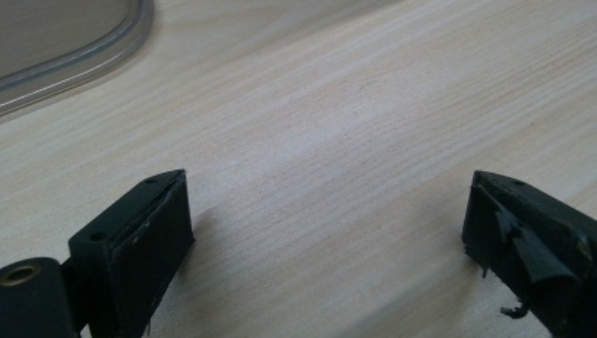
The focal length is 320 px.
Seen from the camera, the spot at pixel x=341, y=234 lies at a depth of one hundred one millimetres.
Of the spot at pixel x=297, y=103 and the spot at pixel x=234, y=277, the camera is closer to the spot at pixel x=234, y=277.
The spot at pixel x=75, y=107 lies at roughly one hundred twenty-five millimetres from the camera.
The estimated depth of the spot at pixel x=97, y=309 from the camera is sixty millimetres.
